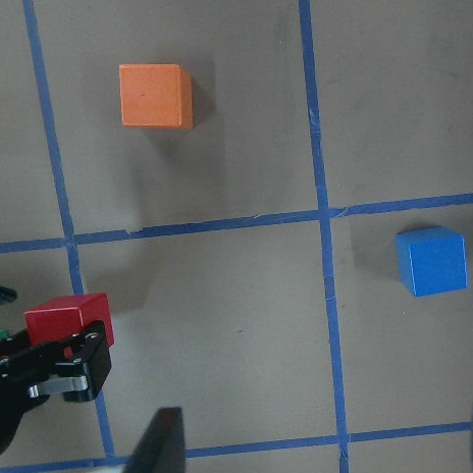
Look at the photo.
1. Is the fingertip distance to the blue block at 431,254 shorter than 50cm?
Yes
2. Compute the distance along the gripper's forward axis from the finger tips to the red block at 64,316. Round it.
20cm
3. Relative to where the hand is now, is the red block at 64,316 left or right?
Left
